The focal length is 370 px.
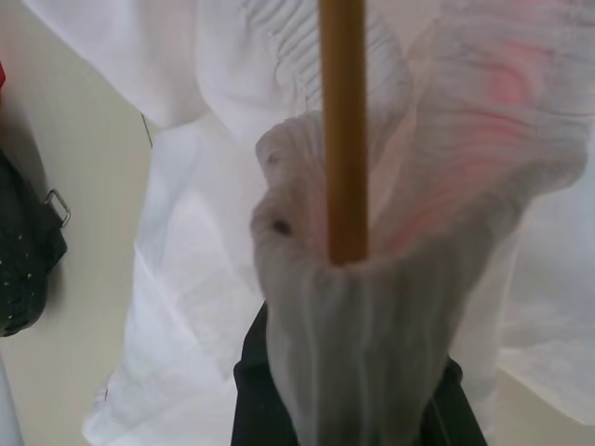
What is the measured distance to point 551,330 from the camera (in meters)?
0.14

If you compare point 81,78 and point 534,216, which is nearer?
point 534,216

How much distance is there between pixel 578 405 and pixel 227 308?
0.520 ft

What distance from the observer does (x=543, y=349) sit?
146 mm

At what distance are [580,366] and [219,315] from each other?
0.528 feet

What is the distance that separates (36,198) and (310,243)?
36.2cm

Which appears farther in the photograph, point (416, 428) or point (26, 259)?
point (26, 259)

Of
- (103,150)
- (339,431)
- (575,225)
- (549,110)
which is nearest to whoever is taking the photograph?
(339,431)

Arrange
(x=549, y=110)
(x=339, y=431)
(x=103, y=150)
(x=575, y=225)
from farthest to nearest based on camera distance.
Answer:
(x=103, y=150) → (x=575, y=225) → (x=549, y=110) → (x=339, y=431)

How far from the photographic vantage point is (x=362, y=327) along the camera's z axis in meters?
0.06

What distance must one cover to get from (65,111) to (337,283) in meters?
0.34

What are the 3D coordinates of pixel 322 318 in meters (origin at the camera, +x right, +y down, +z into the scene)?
(0.004, 0.016, 0.064)

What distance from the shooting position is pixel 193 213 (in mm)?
196

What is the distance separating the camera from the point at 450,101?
0.402 ft

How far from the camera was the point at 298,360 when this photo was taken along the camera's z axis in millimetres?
64

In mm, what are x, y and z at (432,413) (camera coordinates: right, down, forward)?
(23, 32, 61)

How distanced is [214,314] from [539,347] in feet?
0.50

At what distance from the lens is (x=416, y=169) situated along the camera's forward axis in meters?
0.12

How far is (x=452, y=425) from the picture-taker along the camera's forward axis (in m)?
0.06

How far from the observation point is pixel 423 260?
0.264 feet

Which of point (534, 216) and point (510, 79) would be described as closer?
point (510, 79)

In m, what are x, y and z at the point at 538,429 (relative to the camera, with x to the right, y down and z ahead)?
(0.098, 0.083, 0.148)

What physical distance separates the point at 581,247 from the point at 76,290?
0.38m
